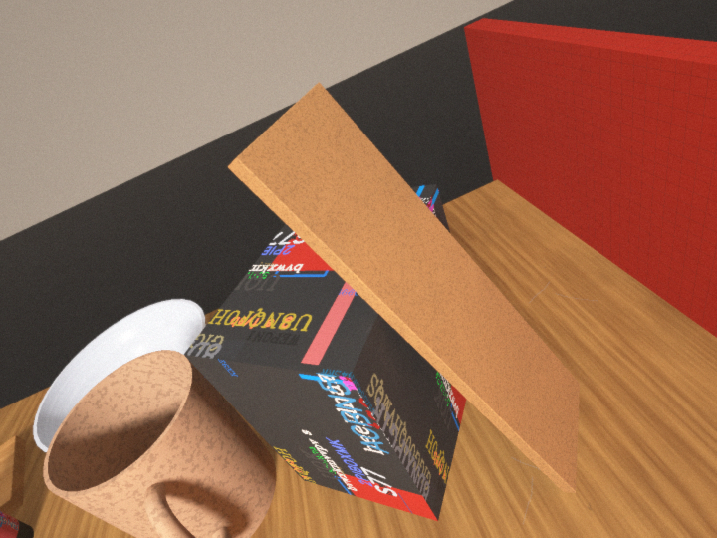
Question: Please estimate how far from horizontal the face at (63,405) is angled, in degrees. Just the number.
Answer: 62

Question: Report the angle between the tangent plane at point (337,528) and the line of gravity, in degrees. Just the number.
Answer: 90

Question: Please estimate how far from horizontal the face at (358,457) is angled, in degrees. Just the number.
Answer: 90

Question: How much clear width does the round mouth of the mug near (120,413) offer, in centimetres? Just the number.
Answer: 9

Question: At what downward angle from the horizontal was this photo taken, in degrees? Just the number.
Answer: 35

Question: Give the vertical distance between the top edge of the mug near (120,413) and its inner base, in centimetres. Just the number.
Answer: 11

